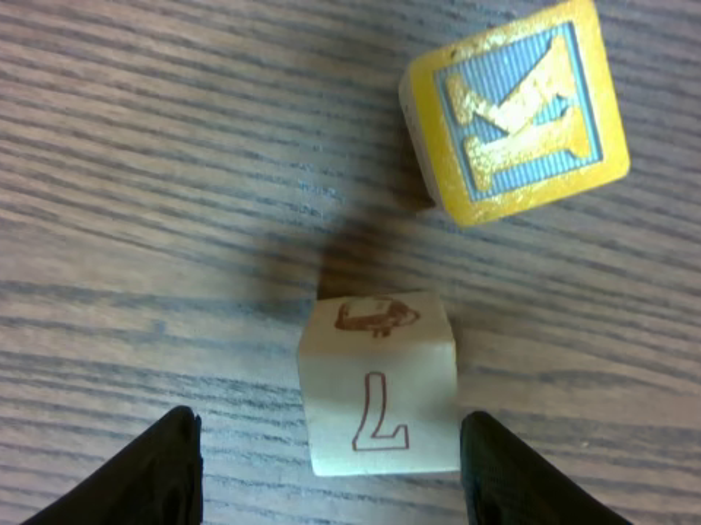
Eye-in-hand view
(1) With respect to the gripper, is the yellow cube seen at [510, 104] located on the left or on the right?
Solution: right
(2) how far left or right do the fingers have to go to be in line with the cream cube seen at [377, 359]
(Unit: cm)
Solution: right: 0.7
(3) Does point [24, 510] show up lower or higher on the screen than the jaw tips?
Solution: lower
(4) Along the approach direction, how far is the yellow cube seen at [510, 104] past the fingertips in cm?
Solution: 0.7
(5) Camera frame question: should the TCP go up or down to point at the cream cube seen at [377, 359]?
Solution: up
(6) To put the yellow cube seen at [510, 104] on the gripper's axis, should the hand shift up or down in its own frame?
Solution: up
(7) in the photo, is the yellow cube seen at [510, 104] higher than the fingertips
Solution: yes
